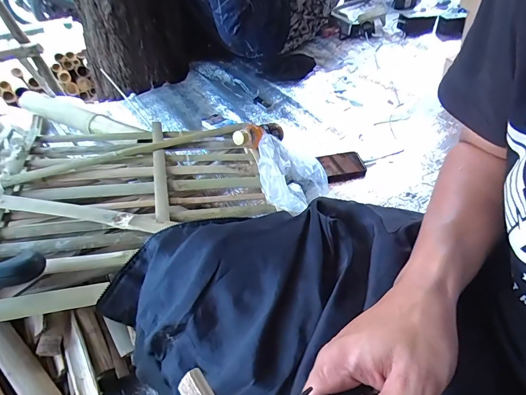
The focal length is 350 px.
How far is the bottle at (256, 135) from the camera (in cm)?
77.7
